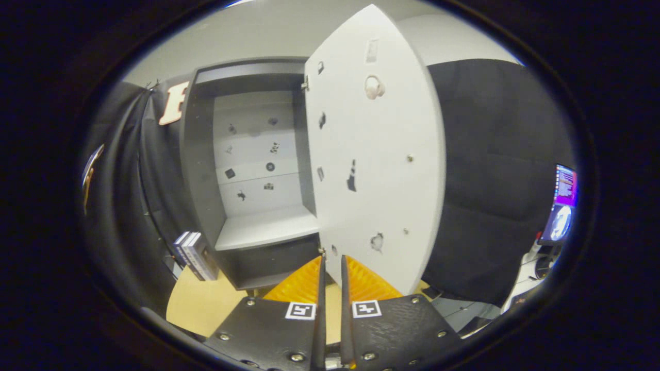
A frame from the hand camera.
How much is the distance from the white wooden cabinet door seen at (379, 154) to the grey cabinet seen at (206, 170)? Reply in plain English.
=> ~62.2 cm
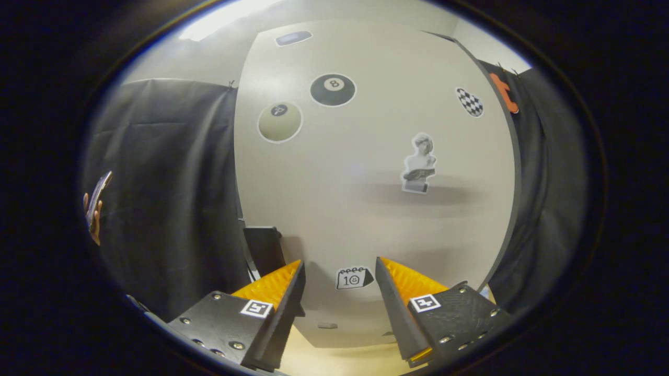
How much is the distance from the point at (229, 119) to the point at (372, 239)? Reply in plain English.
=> ~94.5 cm
